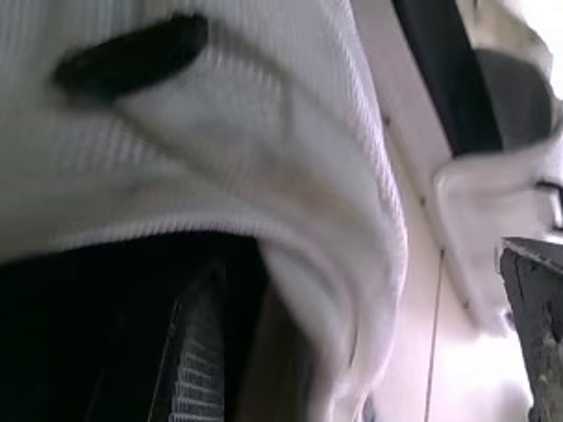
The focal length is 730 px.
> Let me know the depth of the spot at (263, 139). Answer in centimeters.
Approx. 8.5 centimeters.
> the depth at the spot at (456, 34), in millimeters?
Approx. 379 millimeters.
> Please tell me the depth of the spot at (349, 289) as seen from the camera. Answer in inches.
Approx. 3.9 inches.
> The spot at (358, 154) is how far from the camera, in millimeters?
Approx. 96 millimeters.
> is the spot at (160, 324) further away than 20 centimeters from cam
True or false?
False.
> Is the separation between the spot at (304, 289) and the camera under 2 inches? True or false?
False.
